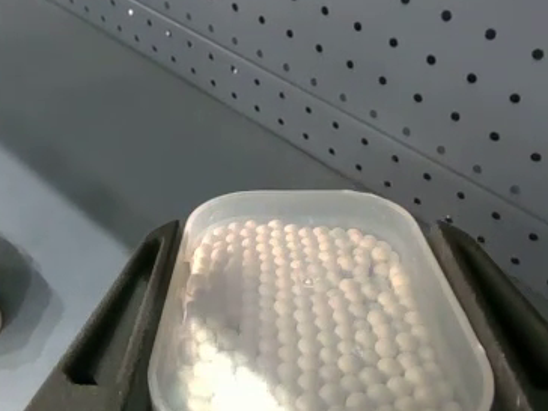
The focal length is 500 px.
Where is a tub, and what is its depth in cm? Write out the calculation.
Pixel: (310, 348)
Opposite edges: (152, 352), (485, 352)
Size in the image = 485 - 152 = 333 px
Real size: about 6.5 cm
Depth = focal length * real size / size in the image = 500 * 6.5 / 333 = 9.8 cm
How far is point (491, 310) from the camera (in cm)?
10.7
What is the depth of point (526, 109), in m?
0.272
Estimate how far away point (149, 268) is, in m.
0.120
